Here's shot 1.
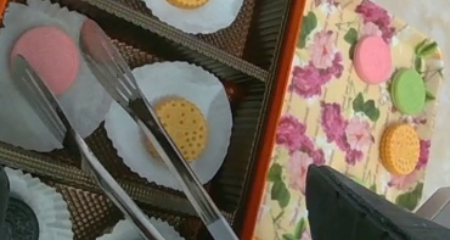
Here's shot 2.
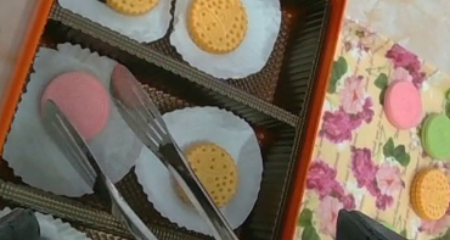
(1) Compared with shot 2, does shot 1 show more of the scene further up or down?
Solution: Down.
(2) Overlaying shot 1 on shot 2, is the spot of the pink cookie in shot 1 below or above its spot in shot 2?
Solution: Above.
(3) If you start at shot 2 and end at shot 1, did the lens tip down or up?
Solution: Down.
